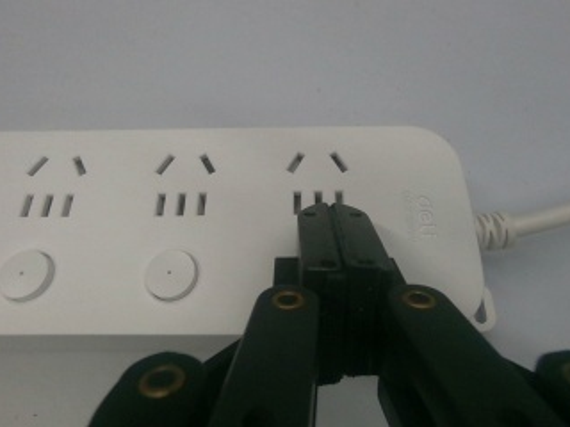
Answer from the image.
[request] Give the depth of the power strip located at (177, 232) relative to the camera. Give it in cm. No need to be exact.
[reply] 12
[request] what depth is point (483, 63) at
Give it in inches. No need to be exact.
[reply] 7
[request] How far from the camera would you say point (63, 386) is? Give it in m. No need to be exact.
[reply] 0.13
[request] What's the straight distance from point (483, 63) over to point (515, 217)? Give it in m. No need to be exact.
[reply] 0.09
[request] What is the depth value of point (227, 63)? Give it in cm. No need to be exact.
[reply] 19
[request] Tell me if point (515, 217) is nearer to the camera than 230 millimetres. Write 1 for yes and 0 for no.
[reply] 1
